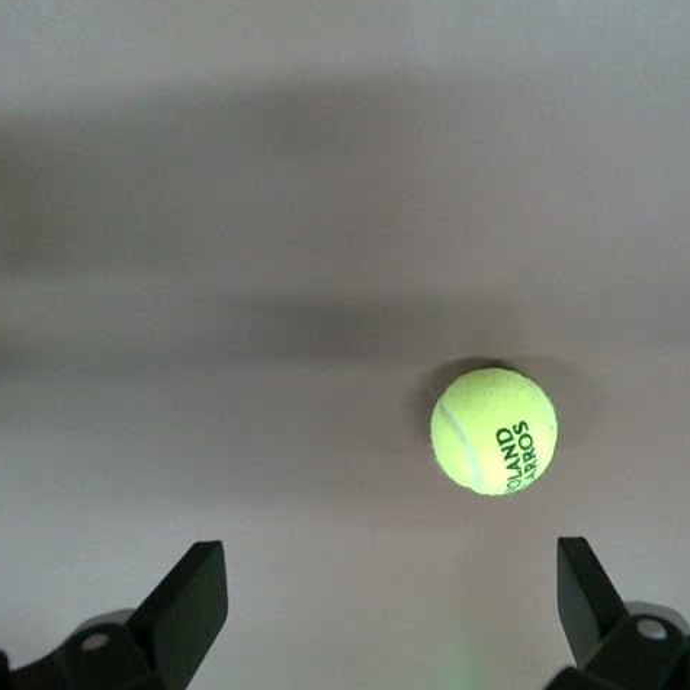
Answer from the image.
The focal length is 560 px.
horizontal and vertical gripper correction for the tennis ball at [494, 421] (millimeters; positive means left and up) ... (-44, +8)
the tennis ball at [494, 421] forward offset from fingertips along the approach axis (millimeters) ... 114
